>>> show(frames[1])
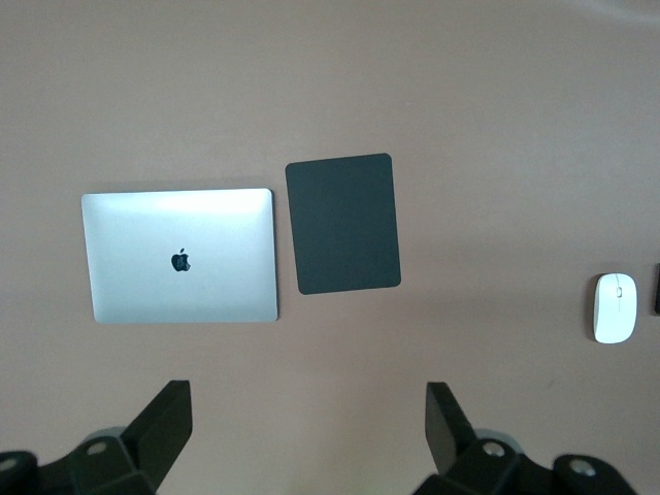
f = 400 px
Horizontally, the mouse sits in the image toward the right.
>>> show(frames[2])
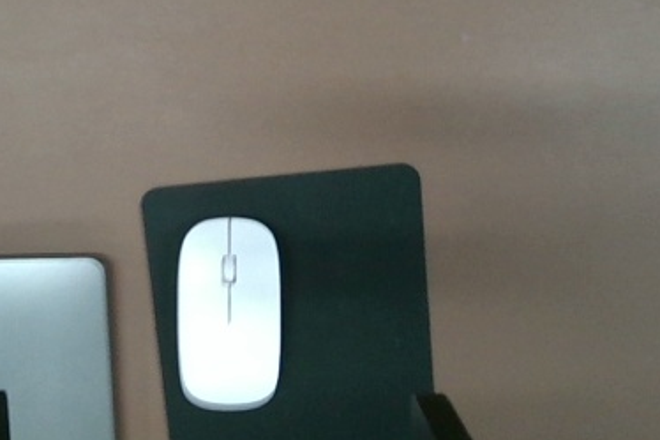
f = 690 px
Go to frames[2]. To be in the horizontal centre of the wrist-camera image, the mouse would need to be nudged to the right.
